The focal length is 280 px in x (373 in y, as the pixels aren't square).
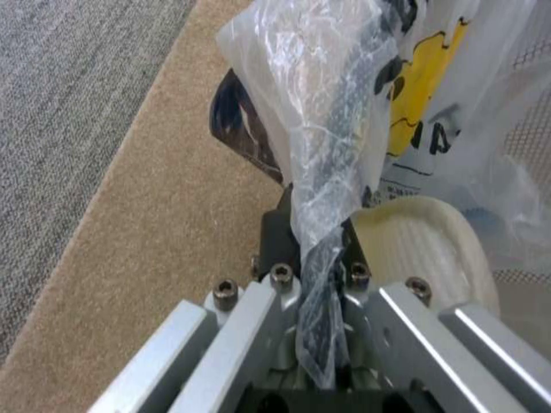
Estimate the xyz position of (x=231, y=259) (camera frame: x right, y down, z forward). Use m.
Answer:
(-0.054, 0.048, 0.350)

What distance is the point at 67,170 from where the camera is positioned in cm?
35.7

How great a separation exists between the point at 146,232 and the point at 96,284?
0.067 m

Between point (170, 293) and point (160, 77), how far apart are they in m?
0.254

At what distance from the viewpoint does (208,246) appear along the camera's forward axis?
351mm

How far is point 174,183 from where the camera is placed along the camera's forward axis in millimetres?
371

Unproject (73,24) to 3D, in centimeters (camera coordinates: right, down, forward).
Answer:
(-31.9, -21.8, 43.8)

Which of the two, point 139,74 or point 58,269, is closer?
point 58,269

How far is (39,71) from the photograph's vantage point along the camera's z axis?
0.398 meters

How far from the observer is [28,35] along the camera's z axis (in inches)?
16.49

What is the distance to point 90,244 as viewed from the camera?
326 mm

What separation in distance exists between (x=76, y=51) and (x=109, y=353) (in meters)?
0.346

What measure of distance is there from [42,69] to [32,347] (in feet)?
0.979

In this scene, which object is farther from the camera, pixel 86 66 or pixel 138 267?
pixel 86 66

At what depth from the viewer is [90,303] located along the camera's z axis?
0.999 feet

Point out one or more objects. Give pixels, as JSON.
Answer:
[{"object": "bag", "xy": [321, 172]}]

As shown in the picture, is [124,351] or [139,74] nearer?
[124,351]

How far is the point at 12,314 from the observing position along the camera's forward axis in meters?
0.295
